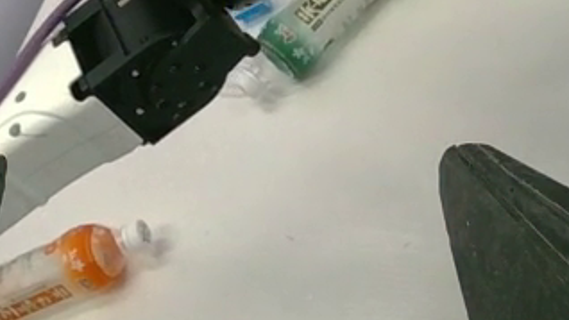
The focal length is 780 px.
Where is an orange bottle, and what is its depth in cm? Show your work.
Pixel: (70, 270)
Edge pixels: (44, 245), (67, 303)
Apparent span = sqrt((67 - 44)**2 + (303 - 245)**2) = 62 px
Physical span ~ 6.0 cm
Depth = focal length * physical span / apparent span = 780 * 6.0 / 62 = 75.5 cm
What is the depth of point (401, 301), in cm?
60.8
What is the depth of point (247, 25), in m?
0.881
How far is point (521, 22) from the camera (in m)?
0.707
